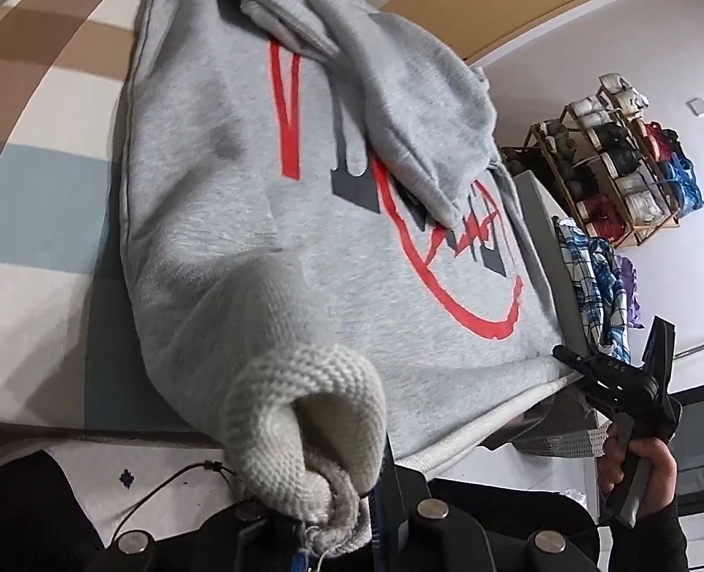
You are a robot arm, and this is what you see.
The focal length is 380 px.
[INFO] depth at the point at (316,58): 294 millimetres.
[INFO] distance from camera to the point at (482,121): 384 millimetres.
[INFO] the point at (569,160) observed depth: 1319 millimetres.
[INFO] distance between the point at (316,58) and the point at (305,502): 335 millimetres.
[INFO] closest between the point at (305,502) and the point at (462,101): The point at (305,502).
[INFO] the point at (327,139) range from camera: 266 millimetres.
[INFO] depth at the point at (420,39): 388 millimetres.
